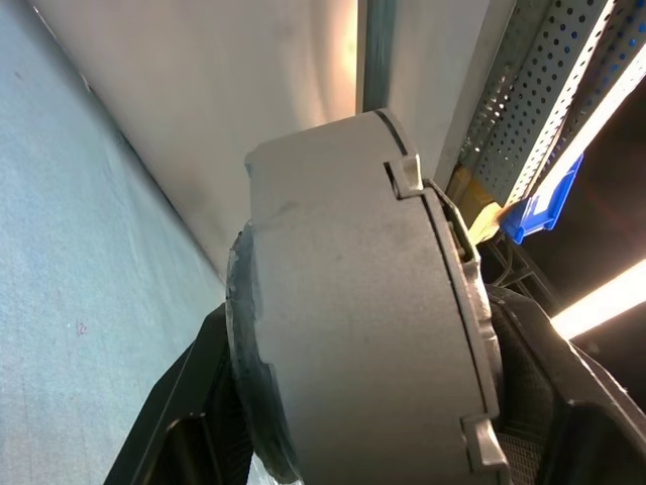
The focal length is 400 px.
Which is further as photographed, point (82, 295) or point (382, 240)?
point (82, 295)

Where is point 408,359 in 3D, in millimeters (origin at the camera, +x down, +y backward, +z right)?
(18, -64, 14)

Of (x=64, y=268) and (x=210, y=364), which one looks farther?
(x=64, y=268)

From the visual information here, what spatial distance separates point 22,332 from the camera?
206mm

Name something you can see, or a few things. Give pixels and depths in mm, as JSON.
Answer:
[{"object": "lid", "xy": [469, 304], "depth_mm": 64}]

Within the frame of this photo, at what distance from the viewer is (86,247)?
33.7 cm

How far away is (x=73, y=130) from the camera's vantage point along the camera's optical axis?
0.434 meters

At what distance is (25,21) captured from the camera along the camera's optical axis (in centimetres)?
43.1

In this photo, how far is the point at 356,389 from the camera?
6.4 cm

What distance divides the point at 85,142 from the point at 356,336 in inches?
19.77

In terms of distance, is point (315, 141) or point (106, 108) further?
point (106, 108)

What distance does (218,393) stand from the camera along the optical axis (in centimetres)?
6.8

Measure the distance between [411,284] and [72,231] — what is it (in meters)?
0.339

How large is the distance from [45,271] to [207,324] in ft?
0.768

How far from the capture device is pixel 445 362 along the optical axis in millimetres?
63

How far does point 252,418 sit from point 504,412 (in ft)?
0.152

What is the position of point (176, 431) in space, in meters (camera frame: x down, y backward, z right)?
(0.029, -0.062, -0.023)

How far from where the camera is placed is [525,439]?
6.9cm
